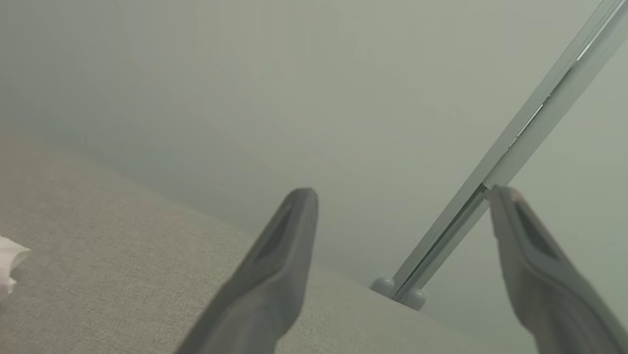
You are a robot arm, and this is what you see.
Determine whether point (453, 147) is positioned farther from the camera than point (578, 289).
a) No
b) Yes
b) Yes
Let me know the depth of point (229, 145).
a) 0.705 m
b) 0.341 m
a) 0.705 m
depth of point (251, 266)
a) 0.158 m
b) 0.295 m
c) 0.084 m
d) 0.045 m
c) 0.084 m
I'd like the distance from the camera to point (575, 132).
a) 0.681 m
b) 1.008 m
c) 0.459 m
a) 0.681 m
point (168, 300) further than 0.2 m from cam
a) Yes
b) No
a) Yes
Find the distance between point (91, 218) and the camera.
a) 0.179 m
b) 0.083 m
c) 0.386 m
c) 0.386 m
